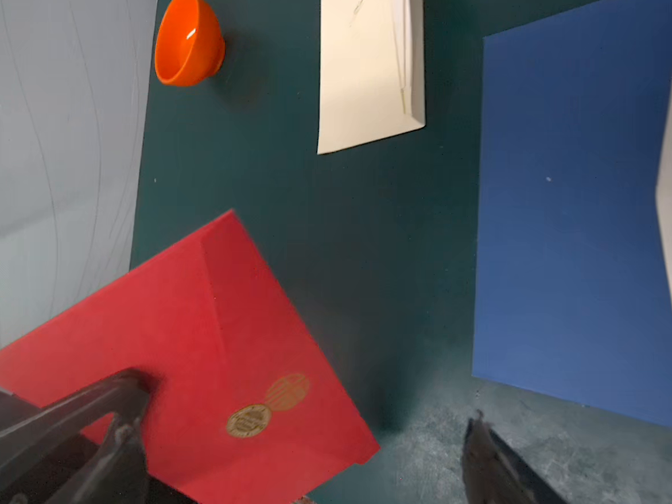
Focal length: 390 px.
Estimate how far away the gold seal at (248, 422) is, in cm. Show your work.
Real span ≈ 2.7 cm
Opposite edges: (228, 432), (271, 411)
Span in the image = √((271 − 228)² + (432 − 411)²) = 48 px
Distance from the camera = focal length × real span ÷ span in the image = 390 × 2.7 ÷ 48 = 21.9 cm
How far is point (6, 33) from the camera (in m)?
0.563
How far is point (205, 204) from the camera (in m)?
0.501
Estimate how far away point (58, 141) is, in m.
0.611
